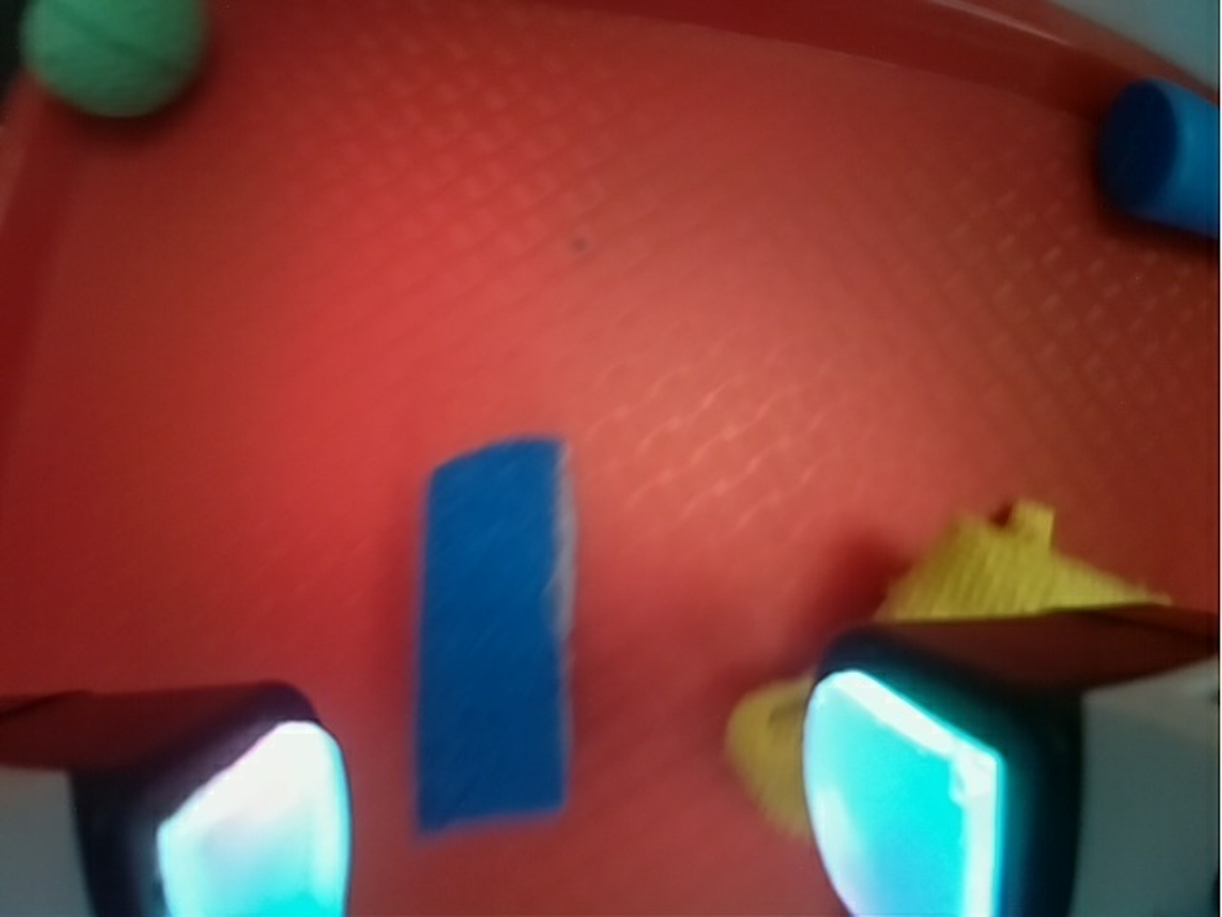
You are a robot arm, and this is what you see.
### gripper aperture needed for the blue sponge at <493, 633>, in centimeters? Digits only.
2.7

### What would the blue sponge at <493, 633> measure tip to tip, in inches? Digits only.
2.7

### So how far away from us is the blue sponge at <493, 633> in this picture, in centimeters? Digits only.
11.3

